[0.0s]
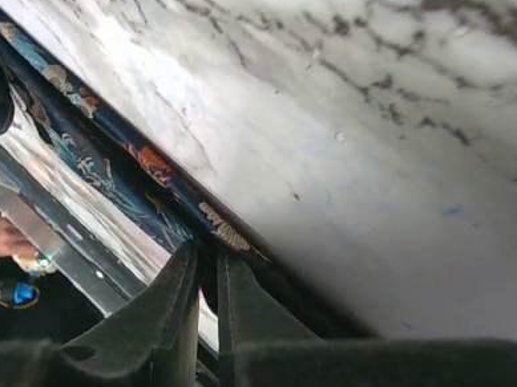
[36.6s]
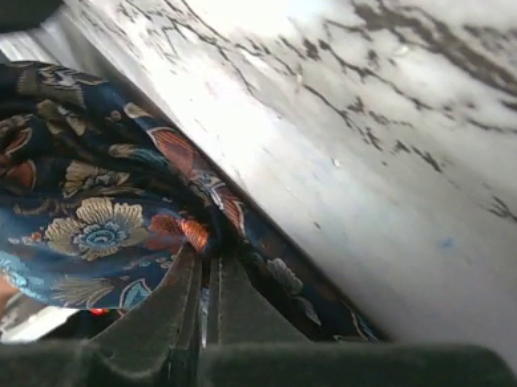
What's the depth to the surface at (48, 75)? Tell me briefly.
Close to 5.5 inches.
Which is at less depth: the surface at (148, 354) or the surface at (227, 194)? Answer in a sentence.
The surface at (148, 354) is in front.
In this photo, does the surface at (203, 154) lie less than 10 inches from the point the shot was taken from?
yep
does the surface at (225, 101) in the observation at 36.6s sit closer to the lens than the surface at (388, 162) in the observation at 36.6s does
nope
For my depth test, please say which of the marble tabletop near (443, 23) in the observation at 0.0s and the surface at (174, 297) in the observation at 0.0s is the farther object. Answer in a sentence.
That's the surface at (174, 297) in the observation at 0.0s.
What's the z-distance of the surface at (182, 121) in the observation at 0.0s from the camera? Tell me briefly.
Approximately 4.4 inches.
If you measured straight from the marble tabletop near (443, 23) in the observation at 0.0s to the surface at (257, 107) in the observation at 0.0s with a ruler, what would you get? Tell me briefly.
Close to 1.6 inches.
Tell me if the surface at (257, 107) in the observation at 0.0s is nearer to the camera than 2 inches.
nope
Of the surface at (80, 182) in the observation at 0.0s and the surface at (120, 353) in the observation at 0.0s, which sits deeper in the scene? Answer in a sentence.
The surface at (80, 182) in the observation at 0.0s is the farther one.
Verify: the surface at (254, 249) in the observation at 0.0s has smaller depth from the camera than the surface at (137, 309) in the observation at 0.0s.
nope
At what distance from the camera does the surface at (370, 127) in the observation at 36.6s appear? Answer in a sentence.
Its depth is about 2.5 inches.
